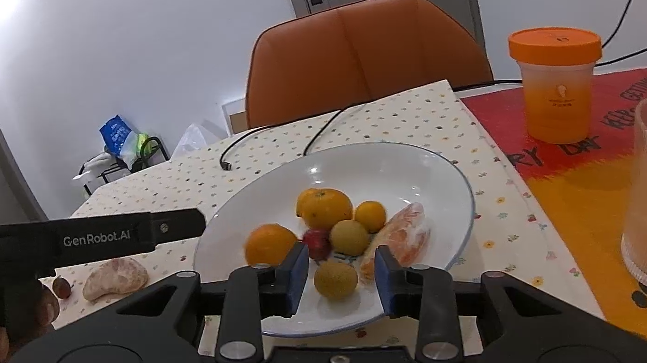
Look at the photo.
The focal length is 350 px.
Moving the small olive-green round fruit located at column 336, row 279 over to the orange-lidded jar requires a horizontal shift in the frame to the right.
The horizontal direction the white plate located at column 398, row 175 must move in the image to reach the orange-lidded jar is right.
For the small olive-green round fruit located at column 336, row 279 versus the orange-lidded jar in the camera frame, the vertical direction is down.
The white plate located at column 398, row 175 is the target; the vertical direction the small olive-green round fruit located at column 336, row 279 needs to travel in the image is up.
